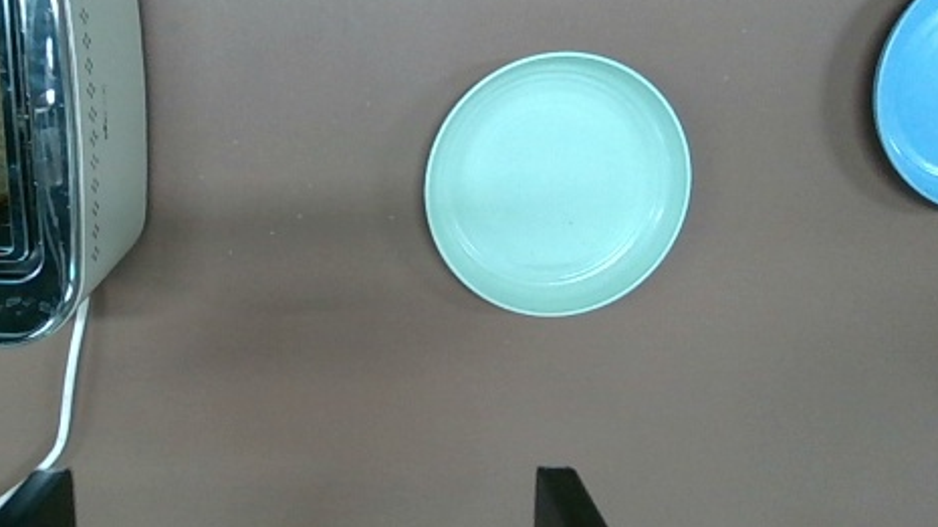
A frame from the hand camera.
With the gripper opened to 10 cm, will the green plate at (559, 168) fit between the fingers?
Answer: nope
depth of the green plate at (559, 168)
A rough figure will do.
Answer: ~59 cm
